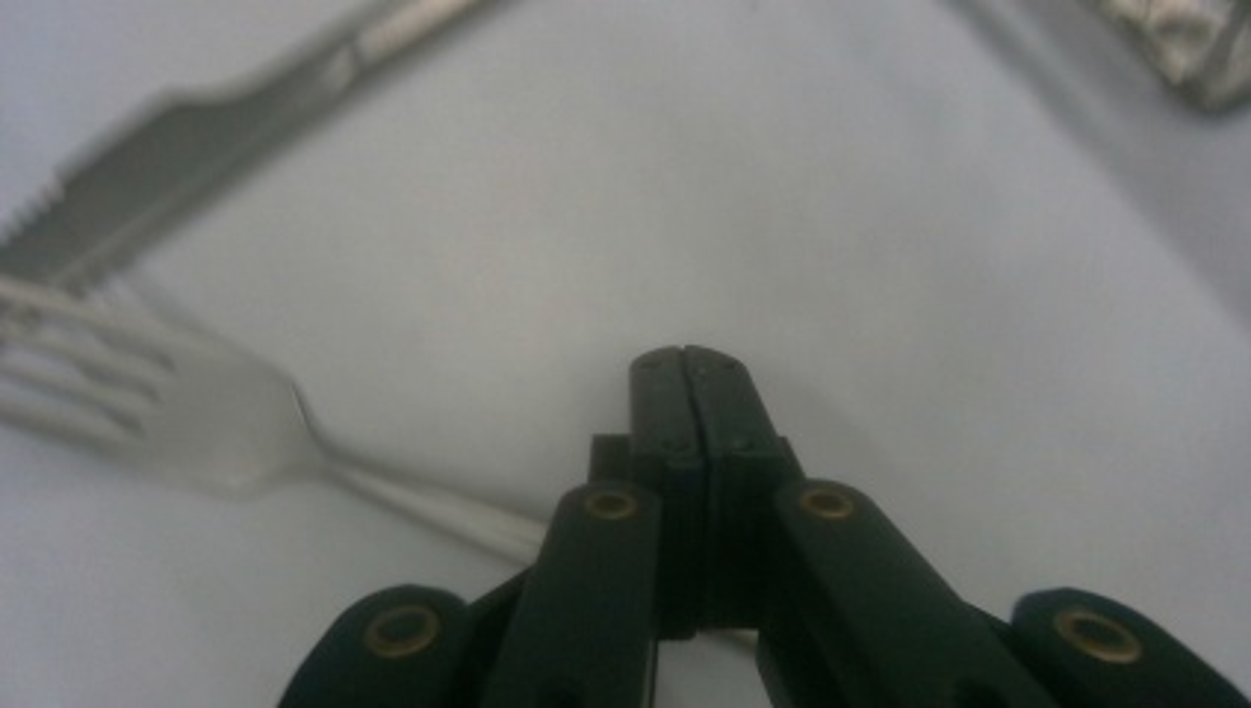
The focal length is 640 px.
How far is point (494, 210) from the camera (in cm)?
12.4
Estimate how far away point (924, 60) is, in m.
0.134
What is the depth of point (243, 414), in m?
0.114
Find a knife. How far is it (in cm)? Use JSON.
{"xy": [172, 160], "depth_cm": 12.2}
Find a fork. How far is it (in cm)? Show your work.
Position in the image: (122, 384)
Opposite edges: (249, 488), (282, 371)
Apparent span = sqrt((282 - 249)**2 + (488 - 371)**2) = 122 px
Actual span ~ 2.1 cm
Depth = focal length * actual span / apparent span = 640 * 2.1 / 122 = 11.0 cm
